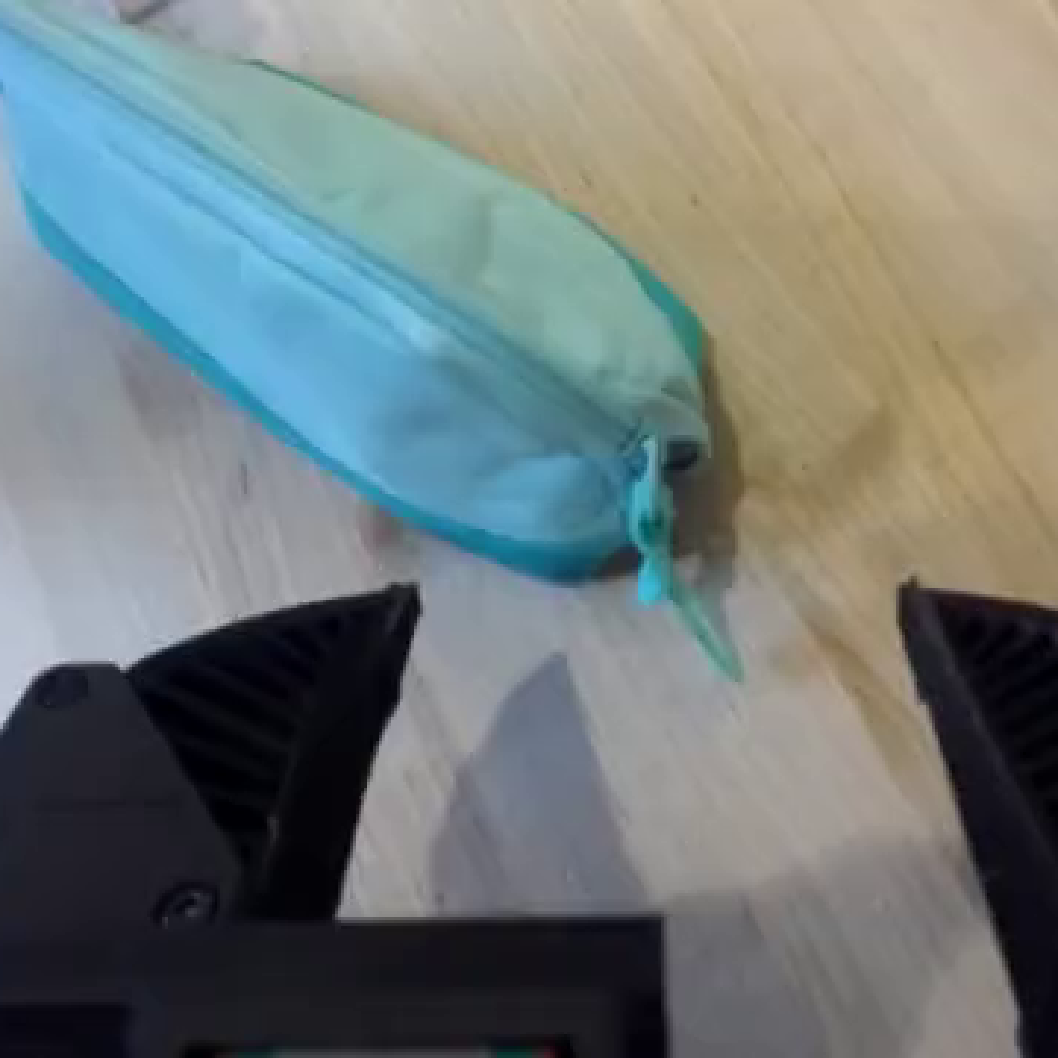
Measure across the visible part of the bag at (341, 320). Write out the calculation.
Physical span: about 8.2 cm
Edge pixels: (282, 435), (436, 141)
Apparent span = sqrt((436 - 282)^2 + (435 - 141)^2) = 332 px
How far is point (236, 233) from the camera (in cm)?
21.2
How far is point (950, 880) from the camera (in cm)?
24.3
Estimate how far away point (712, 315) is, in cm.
28.7
